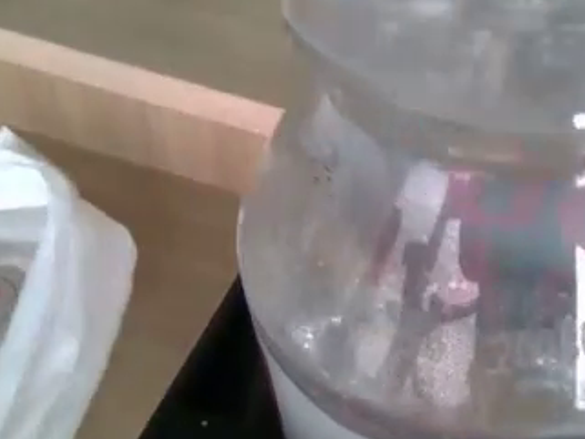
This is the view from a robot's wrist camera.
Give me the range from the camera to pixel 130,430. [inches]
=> 19.5
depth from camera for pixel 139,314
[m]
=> 0.561
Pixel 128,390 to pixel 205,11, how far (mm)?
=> 308
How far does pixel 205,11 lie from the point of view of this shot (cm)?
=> 42.9
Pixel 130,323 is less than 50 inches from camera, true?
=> Yes.
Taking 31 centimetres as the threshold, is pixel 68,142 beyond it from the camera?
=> Yes.
